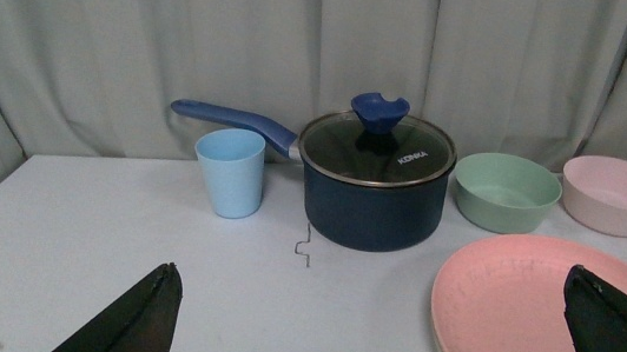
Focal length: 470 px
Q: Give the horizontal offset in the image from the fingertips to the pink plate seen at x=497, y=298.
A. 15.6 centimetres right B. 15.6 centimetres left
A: A
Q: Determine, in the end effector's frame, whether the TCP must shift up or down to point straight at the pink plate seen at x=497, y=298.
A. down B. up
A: A
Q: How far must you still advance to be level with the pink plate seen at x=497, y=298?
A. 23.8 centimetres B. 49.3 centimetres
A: A
